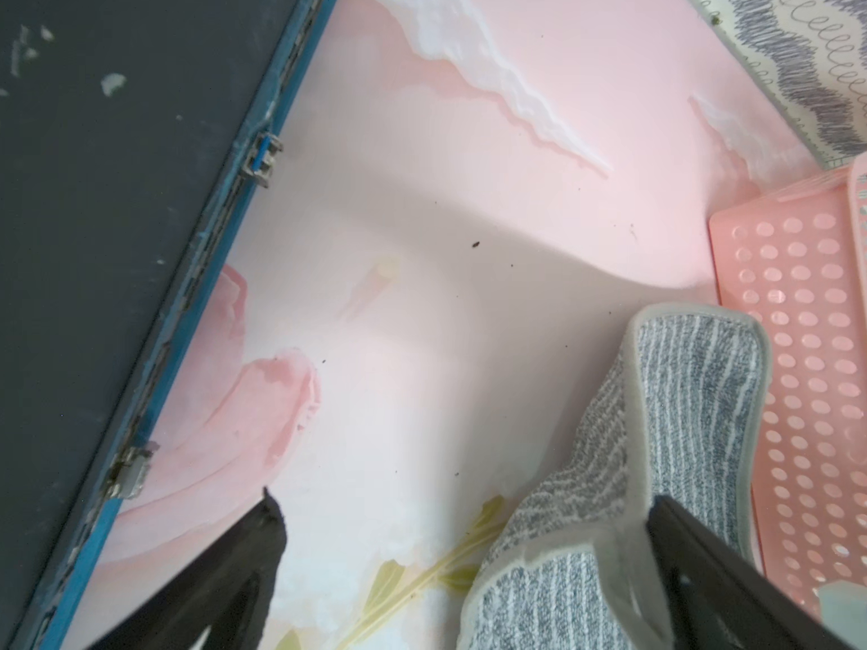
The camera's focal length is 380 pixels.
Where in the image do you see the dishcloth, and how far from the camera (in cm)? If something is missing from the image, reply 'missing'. x=692, y=396, 23.5 cm
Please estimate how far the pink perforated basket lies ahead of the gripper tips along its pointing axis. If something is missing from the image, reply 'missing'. Roughly 14.1 cm
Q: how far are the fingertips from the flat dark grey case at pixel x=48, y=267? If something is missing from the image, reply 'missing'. Roughly 11.4 cm
